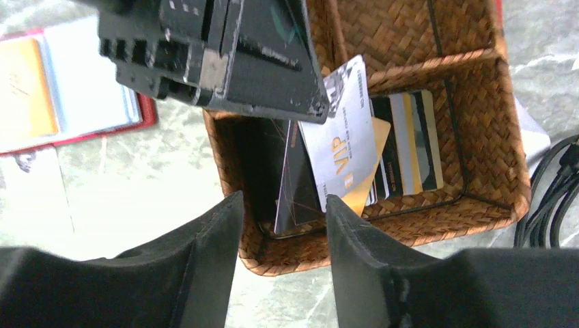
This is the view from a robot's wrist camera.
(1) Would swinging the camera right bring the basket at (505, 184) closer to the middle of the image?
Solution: yes
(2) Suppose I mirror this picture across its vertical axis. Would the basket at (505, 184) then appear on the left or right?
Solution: left
